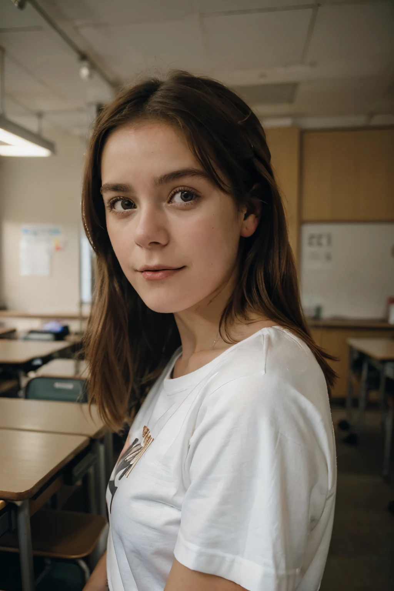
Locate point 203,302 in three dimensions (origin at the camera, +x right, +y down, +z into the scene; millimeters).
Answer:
(13, 13, 798)

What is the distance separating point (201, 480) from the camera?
529mm

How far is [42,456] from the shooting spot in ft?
4.21

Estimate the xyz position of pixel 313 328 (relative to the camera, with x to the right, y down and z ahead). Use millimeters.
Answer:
(1297, 361, 4484)

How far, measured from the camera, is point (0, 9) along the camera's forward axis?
254 cm

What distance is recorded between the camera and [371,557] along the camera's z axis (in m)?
2.01

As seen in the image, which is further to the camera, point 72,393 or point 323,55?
point 323,55

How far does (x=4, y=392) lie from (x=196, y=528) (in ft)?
9.30

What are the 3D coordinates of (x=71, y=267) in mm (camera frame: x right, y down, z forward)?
(-1602, -357, 5164)

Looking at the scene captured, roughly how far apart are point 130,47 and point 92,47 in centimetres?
29

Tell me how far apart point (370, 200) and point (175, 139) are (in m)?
4.33

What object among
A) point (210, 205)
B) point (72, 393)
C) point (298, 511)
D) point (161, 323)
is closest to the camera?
point (298, 511)

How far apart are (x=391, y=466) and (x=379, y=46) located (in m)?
3.12

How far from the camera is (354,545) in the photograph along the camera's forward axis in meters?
2.10

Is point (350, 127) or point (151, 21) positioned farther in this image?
point (350, 127)

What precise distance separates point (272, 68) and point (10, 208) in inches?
145

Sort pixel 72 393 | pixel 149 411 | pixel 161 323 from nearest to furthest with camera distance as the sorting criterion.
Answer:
pixel 149 411 < pixel 161 323 < pixel 72 393

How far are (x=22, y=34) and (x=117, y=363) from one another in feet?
9.33

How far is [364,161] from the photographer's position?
14.5 feet

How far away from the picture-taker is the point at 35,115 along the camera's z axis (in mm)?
4430

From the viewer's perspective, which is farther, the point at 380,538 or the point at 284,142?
the point at 284,142

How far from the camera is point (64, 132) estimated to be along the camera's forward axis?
501 cm

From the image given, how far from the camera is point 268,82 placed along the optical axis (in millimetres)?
3643
